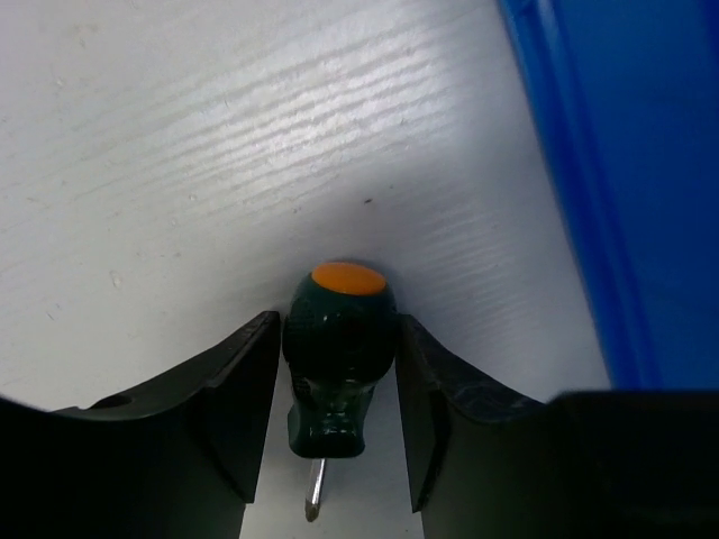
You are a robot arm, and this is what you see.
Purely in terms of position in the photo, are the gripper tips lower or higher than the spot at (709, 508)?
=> higher
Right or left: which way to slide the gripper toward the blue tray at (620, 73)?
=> right
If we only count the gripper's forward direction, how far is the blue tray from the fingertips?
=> approximately 49 mm
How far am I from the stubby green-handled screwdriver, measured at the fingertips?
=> approximately 27 mm
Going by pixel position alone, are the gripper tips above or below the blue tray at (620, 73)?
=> below
